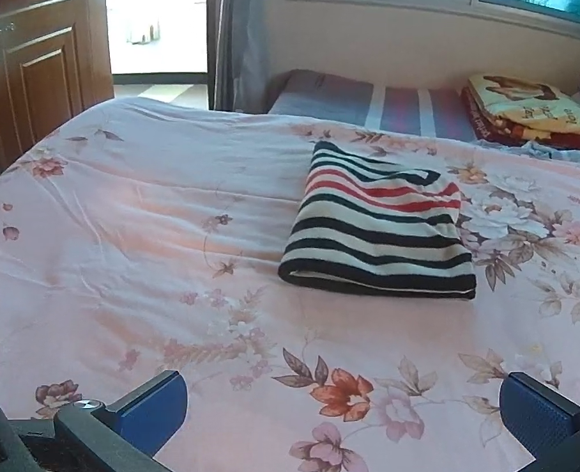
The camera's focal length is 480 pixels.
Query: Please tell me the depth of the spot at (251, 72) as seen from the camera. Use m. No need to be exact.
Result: 2.15m.
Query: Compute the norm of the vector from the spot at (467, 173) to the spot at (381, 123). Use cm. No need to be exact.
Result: 98cm.
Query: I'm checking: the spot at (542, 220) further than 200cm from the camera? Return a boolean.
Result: False
